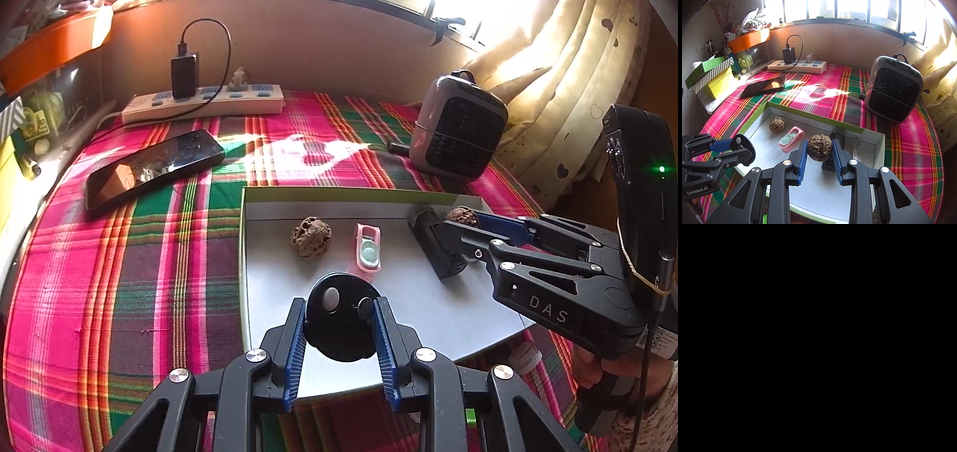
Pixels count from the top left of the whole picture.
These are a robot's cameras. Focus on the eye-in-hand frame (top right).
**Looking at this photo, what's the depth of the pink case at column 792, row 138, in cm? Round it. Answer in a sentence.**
From the viewpoint of this photo, the pink case at column 792, row 138 is 16 centimeters away.

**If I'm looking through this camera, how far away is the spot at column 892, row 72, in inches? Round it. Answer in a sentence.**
The z-distance from the camera to the spot at column 892, row 72 is 6 inches.

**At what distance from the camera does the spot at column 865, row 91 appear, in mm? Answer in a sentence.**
Relative to the camera, the spot at column 865, row 91 sits at a depth of 289 millimeters.

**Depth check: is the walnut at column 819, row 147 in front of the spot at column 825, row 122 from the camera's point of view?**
yes

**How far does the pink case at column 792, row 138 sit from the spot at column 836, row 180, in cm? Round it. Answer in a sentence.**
The vector from the spot at column 836, row 180 to the pink case at column 792, row 138 has a length of 10 centimeters.

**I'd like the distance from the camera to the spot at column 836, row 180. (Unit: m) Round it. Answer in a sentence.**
From the viewpoint of this photo, the spot at column 836, row 180 is 0.14 meters away.

